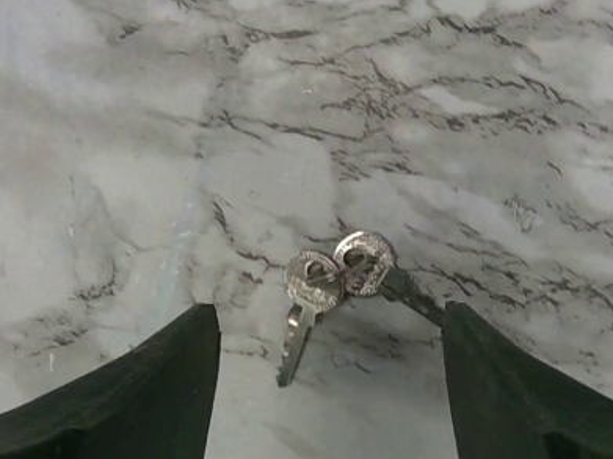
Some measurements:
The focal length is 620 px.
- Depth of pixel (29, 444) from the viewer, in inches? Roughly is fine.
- Approx. 3 inches
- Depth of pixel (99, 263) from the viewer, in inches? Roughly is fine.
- Approx. 8 inches
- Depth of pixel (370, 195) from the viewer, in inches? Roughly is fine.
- Approx. 7 inches
